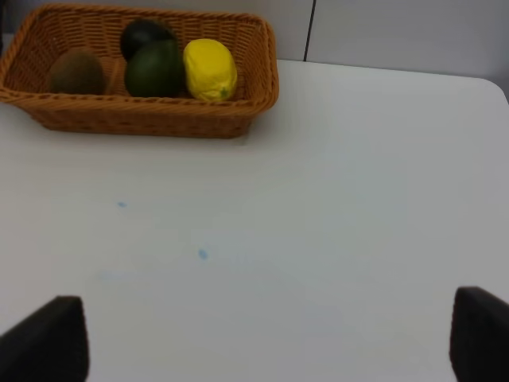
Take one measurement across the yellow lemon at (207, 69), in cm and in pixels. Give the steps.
Real span ≈ 5.8 cm
Edge pixels: (186, 73), (235, 66)
Apparent span = √((235 - 186)² + (73 - 66)²) = 49 px
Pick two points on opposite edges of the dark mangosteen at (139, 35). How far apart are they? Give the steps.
Real span ≈ 5.8 cm
Edge pixels: (120, 45), (163, 24)
Apparent span = √((163 - 120)² + (45 - 24)²) = 48 px
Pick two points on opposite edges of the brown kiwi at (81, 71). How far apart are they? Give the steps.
Real span ≈ 5.9 cm
Edge pixels: (49, 71), (103, 71)
Apparent span = 103 - 49 = 54 px
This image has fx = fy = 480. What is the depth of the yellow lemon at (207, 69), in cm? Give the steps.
Distance from the camera = focal length · real span / apparent span = 480 · 5.8 / 49 = 56.8 cm
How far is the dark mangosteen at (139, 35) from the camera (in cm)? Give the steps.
Distance from the camera = focal length · real span / apparent span = 480 · 5.8 / 48 = 58.0 cm
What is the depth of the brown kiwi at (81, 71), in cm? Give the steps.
Distance from the camera = focal length · real span / apparent span = 480 · 5.9 / 54 = 52.4 cm
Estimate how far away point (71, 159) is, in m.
0.527
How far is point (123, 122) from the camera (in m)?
0.530
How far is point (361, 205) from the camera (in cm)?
50.9
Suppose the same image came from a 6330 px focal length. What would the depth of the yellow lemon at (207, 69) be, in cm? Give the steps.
Distance from the camera = focal length · real span / apparent span = 6330 · 5.8 / 49 = 749.3 cm
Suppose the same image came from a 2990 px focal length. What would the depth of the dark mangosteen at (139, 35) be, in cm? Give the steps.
Distance from the camera = focal length · real span / apparent span = 2990 · 5.8 / 48 = 361.3 cm
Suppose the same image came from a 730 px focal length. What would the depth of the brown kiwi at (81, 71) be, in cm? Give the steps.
Distance from the camera = focal length · real span / apparent span = 730 · 5.9 / 54 = 79.8 cm
